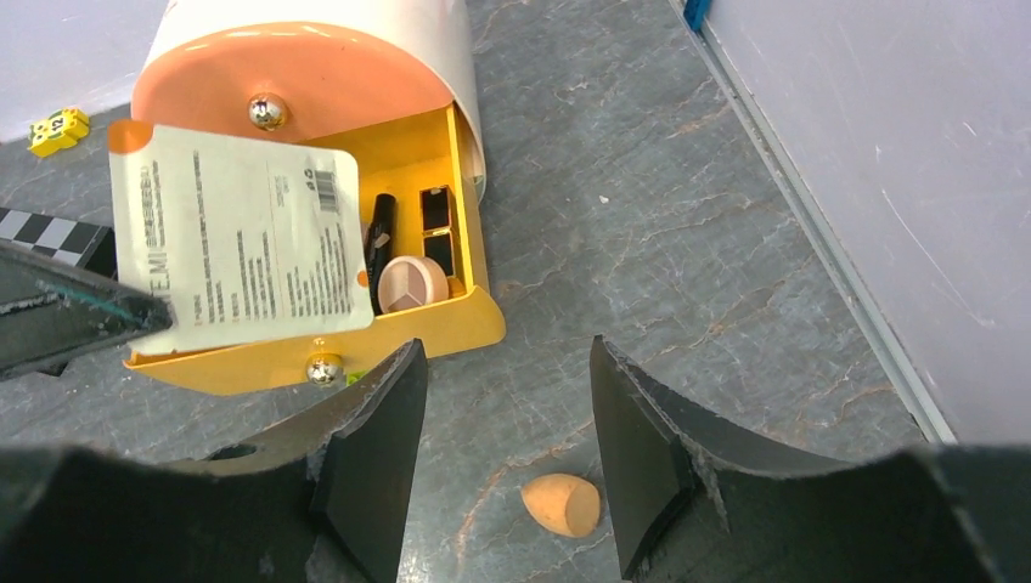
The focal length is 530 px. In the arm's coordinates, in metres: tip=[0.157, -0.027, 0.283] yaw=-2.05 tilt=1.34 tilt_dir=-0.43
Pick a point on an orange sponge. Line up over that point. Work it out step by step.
Orange sponge: at (562, 504)
Spot straight below the gripper: (585, 470)
Gap right in the image ≈ -0.013 m
Gap up in the image ≈ -0.026 m
Image right, in the arm's axes = (cos(yaw), sin(yaw)) = (cos(-2.05), sin(-2.05)) = (-0.461, -0.887)
Image up, in the arm's axes = (-sin(yaw), cos(yaw)) = (0.887, -0.461)
Move = gap right * image right + gap up * image up = -0.013 * (-0.461, -0.887) + (-0.026) * (0.887, -0.461) = (-0.017, 0.024) m
Target = tip + move = (0.157, -0.027) + (-0.017, 0.024) = (0.140, -0.003) m
Length of the move = sqrt((-0.017)^2 + 0.024^2) = 0.029 m
Lined up already (within 0.02 m)? 0.029 >= 0.02, so no
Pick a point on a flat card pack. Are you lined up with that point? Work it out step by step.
Flat card pack: at (237, 243)
Spot straight below the gripper: (585, 470)
Gap right in the image ≈ -0.136 m
Gap up in the image ≈ 0.075 m
Image right, in the arm's axes = (cos(yaw), sin(yaw)) = (cos(-2.05), sin(-2.05)) = (-0.461, -0.887)
Image up, in the arm's axes = (-sin(yaw), cos(yaw)) = (0.887, -0.461)
Move = gap right * image right + gap up * image up = -0.136 * (-0.461, -0.887) + 0.075 * (0.887, -0.461) = (0.129, 0.086) m
Target = tip + move = (0.157, -0.027) + (0.129, 0.086) = (0.286, 0.059) m
Length of the move = sqrt(0.129^2 + 0.086^2) = 0.155 m
Lined up (within 0.02 m)? 0.155 >= 0.02, so no
